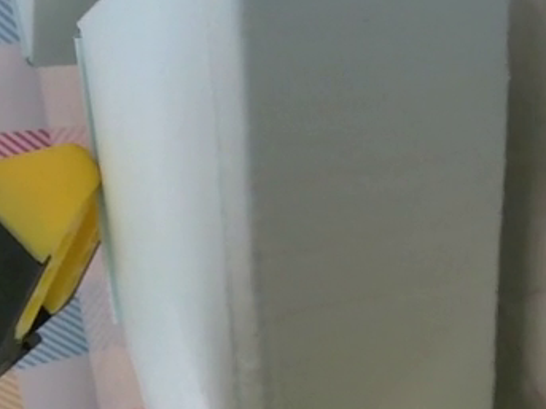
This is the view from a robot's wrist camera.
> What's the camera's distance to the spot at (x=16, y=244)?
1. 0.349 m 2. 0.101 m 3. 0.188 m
3
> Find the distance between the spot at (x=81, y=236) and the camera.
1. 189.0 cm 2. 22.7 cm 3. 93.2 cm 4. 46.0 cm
2
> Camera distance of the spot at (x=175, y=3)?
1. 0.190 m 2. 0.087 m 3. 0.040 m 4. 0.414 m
2
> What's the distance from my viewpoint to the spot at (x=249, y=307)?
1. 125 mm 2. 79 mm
2
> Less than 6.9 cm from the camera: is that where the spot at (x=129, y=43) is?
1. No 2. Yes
1
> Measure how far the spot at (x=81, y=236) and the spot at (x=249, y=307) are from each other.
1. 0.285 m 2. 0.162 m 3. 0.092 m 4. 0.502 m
2
